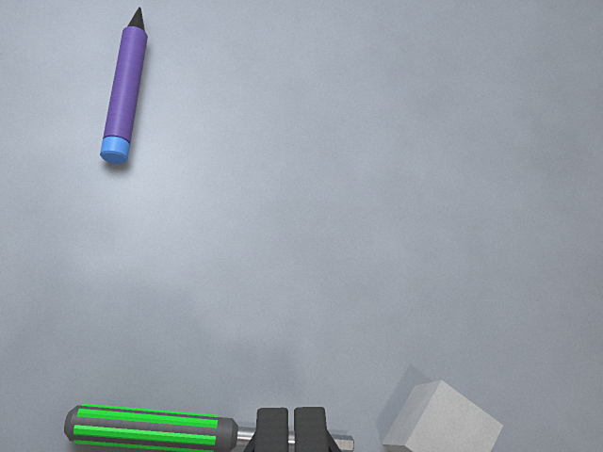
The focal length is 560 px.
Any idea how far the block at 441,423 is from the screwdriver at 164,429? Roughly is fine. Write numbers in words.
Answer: twelve centimetres
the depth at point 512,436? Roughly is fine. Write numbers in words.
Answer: twenty-nine centimetres
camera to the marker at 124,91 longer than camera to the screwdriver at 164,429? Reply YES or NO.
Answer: YES
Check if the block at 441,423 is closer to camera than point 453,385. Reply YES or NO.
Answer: YES
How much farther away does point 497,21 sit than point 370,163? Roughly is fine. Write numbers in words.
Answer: six centimetres
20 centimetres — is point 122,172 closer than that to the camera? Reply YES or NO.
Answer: NO
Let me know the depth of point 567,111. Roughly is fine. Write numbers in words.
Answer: thirty-seven centimetres
